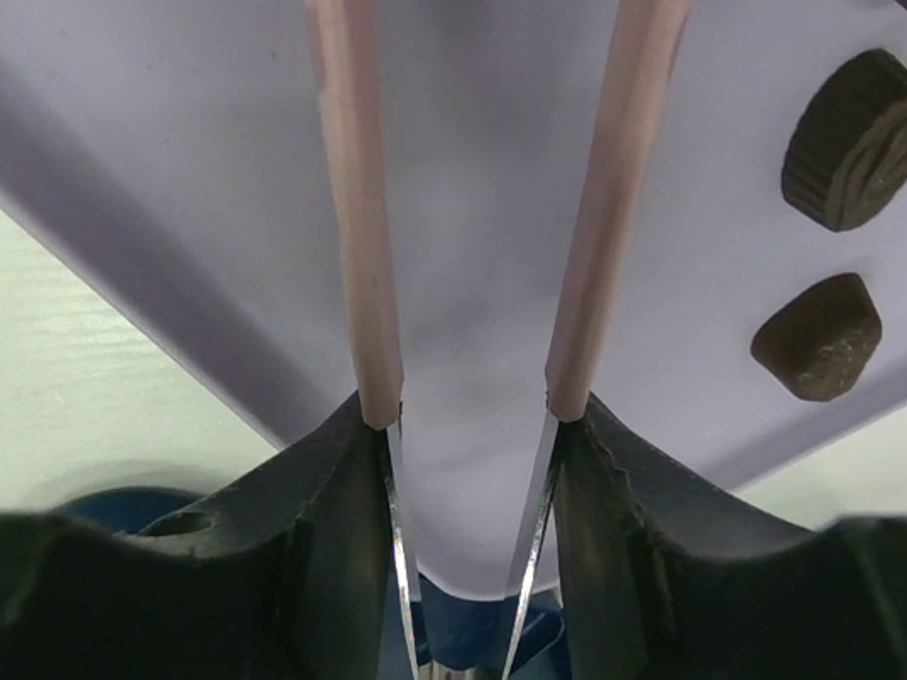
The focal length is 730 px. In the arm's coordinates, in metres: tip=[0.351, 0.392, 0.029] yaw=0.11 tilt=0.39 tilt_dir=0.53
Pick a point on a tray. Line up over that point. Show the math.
Tray: at (68, 29)
Spot straight below the gripper: (451, 341)
Offset right in the picture ≈ -0.051 m
Offset up in the picture ≈ 0.076 m
Picture right, in the arm's axes = (cos(yaw), sin(yaw)) = (cos(0.11), sin(0.11)) = (0.994, 0.110)
Picture up, in the arm's axes = (-sin(yaw), cos(yaw)) = (-0.110, 0.994)
Move = offset right * picture right + offset up * picture up = -0.051 * (0.994, 0.110) + 0.076 * (-0.110, 0.994) = (-0.059, 0.070) m
New position = tip + move = (0.351, 0.392) + (-0.059, 0.070) = (0.292, 0.462) m
Distance to move = sqrt((-0.059)^2 + 0.070^2) = 0.092 m
Lined up already (within 0.02 m)? 0.092 >= 0.02, so no
